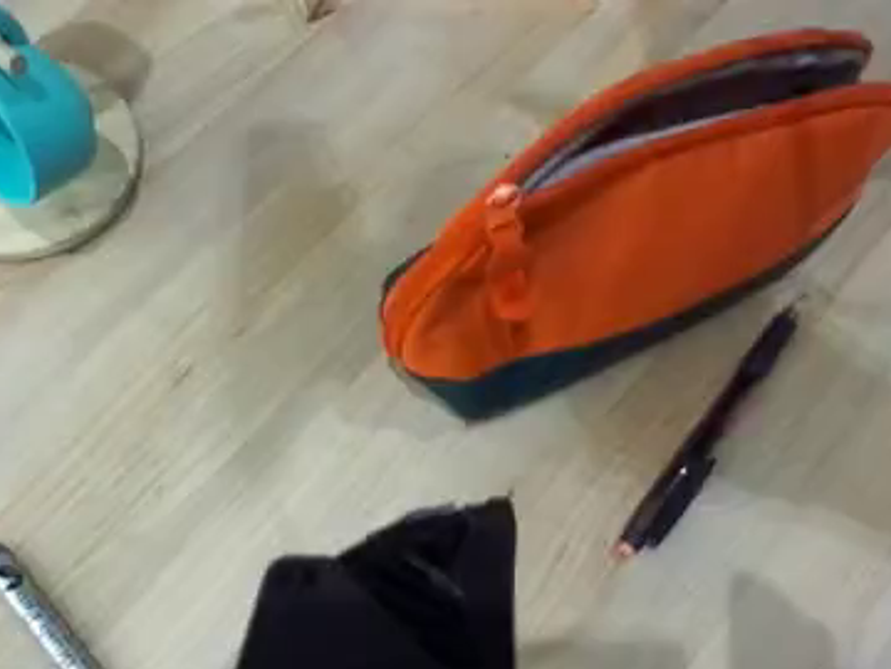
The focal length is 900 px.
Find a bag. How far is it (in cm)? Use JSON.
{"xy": [681, 189], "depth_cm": 33.0}
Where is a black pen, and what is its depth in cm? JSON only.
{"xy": [691, 462], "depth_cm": 37.8}
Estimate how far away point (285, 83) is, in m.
0.43
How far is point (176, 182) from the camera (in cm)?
40.8
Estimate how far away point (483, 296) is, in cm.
32.1
